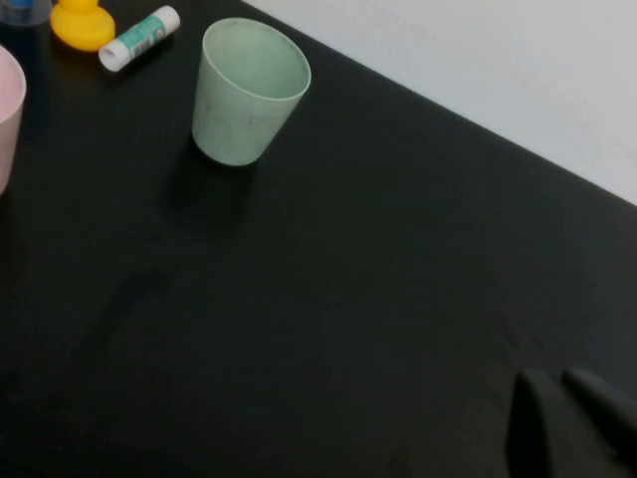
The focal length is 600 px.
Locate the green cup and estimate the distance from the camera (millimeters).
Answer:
[247, 95], 457 millimeters

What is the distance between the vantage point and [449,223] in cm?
61.7

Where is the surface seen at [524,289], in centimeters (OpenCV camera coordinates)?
(21.4, 4.4, 60.8)

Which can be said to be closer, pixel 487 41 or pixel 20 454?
pixel 20 454

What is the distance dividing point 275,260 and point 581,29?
0.430m

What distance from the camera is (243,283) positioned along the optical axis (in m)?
0.478

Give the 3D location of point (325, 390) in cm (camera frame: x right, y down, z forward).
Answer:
(1.2, 11.0, 45.7)

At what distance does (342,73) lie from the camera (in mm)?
684

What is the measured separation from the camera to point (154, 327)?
16.89 inches

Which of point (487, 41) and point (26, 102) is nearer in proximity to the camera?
point (26, 102)

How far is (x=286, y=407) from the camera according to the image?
0.436m

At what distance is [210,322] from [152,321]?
0.138 ft

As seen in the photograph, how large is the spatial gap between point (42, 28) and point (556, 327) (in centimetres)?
55.7

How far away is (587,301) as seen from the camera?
63.8 centimetres

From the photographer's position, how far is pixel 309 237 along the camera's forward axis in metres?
0.531

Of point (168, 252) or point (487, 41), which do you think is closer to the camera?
point (168, 252)

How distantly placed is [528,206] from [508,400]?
0.835ft

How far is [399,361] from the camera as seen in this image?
499 mm
